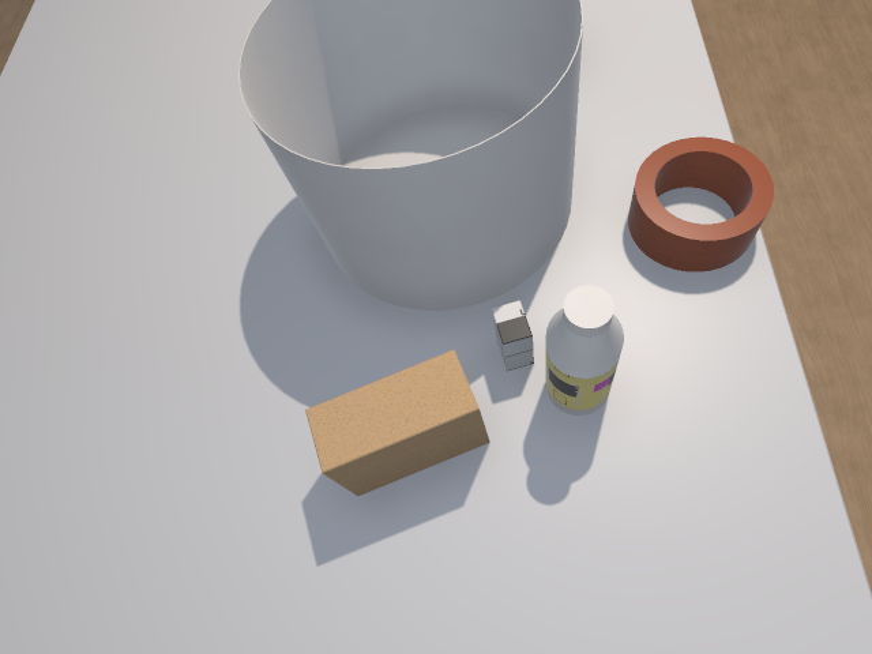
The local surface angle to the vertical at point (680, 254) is 0°.
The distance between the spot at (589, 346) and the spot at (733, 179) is 253mm.
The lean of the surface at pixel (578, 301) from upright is 90°.
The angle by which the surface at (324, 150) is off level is 90°.
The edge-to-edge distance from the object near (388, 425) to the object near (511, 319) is 36mm.
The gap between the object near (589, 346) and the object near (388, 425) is 58mm.
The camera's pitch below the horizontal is 62°.
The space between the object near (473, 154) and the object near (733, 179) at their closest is 52mm.
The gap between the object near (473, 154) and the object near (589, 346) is 81mm.
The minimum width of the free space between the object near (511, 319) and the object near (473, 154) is 37mm.
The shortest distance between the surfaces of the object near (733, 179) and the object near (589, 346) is 111mm.
